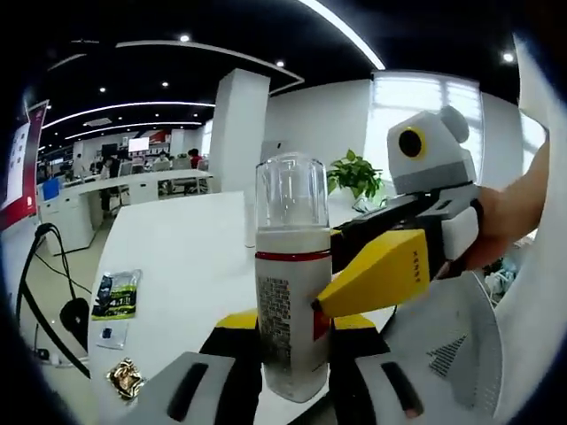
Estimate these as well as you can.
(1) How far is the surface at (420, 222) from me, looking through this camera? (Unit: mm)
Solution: 69mm.
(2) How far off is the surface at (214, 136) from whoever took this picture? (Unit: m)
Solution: The camera is 2.677m from the surface at (214, 136).
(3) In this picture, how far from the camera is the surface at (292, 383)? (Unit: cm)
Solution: Roughly 6.6cm from the viewpoint.
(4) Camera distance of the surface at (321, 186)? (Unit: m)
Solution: About 0.077m.
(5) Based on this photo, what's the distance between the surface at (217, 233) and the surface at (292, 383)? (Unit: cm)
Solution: It comes to 58.9cm.
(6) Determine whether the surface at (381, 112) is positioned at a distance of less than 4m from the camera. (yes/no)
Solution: Yes
